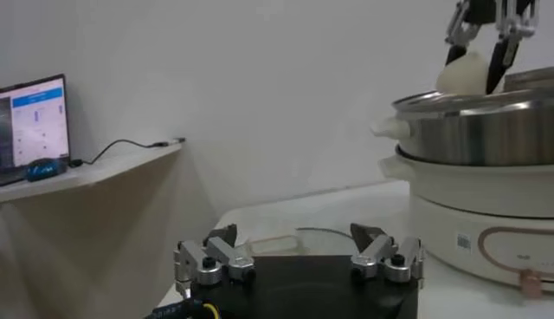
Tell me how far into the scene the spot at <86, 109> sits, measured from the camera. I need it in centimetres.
About 79.0 cm.
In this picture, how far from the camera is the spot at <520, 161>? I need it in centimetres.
About 27.3 cm from the camera.
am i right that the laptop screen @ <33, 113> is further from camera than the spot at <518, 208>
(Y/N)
Y
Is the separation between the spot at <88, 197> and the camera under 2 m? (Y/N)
Y
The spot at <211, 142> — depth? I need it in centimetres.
Close to 77.2 cm.
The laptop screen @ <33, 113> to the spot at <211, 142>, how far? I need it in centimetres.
Somewhere around 48.8 cm.
